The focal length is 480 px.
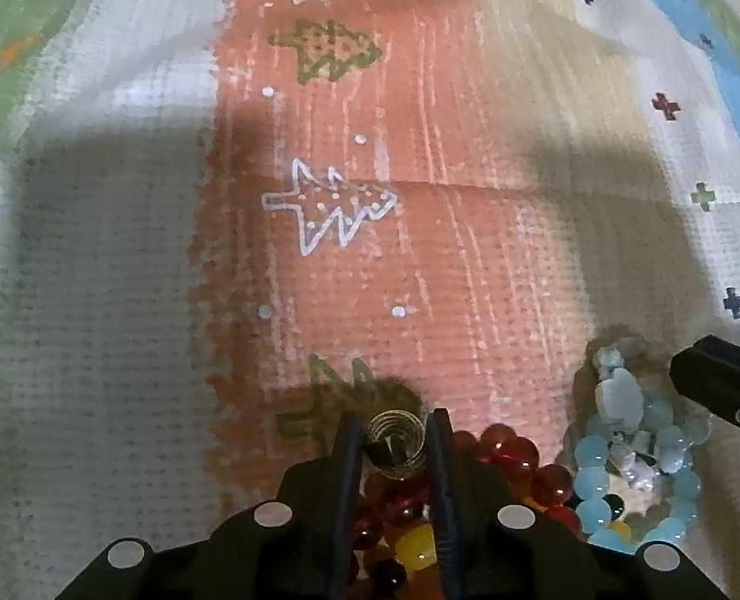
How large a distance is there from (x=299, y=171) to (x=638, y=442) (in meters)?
0.151

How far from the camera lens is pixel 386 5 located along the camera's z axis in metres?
0.190

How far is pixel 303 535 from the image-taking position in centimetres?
7.4

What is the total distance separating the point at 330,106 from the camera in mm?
161

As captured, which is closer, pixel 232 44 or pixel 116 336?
pixel 116 336

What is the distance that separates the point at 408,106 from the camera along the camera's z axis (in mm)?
171

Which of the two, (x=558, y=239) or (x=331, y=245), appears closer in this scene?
(x=331, y=245)

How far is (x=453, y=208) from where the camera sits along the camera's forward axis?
6.28 inches

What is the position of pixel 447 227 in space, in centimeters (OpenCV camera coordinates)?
(2.5, -2.4, 15.6)

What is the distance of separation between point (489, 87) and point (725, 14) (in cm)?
42.7

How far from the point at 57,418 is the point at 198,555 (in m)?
0.074

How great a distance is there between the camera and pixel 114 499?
0.351 ft

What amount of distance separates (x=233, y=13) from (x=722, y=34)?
0.434 meters

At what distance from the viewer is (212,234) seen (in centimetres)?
13.8

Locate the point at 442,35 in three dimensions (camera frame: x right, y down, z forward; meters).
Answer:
(0.031, -0.118, 0.189)

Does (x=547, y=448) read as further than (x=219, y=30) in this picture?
No

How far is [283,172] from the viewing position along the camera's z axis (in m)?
0.151
